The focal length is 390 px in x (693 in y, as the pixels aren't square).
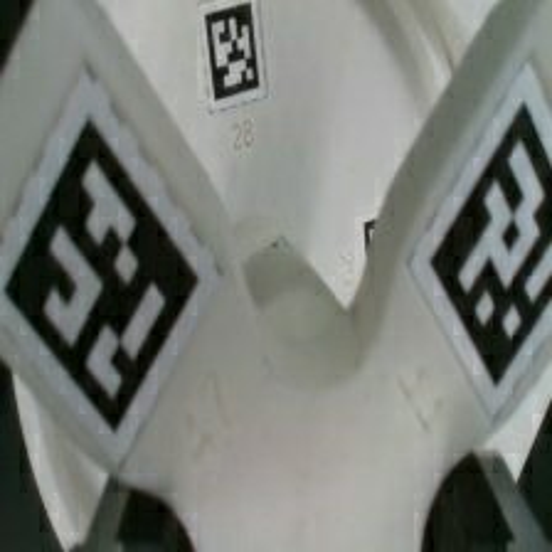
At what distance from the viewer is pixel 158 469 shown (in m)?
0.066

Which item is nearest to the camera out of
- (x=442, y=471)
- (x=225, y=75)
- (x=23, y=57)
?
(x=23, y=57)

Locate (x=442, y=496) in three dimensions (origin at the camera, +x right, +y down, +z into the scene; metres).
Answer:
(0.030, 0.024, 0.073)

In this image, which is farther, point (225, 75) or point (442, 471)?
point (225, 75)

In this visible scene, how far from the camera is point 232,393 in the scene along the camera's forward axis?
0.213ft

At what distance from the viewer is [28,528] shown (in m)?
0.179

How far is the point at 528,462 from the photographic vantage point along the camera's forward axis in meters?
0.211

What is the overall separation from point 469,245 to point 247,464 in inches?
1.66

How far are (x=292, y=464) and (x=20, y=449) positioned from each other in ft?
0.530

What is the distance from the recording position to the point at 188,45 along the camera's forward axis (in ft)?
0.542

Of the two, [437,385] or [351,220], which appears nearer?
[437,385]

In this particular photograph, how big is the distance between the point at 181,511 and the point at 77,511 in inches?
5.24

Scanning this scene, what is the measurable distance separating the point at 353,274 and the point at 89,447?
139mm

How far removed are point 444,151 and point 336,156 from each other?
4.70 inches

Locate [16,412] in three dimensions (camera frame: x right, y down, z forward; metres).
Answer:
(-0.118, 0.035, 0.174)

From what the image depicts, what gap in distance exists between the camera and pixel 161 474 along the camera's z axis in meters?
0.066

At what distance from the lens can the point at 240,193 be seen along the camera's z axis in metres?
0.174

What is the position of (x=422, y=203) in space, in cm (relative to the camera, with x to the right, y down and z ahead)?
(2.2, -0.6, 6.1)

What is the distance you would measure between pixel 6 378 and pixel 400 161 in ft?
0.611

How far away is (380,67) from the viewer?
0.578ft

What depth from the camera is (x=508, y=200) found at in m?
0.061

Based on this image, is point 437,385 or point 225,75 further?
point 225,75

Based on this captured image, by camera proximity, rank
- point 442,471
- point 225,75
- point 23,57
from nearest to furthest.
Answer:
point 23,57 < point 442,471 < point 225,75
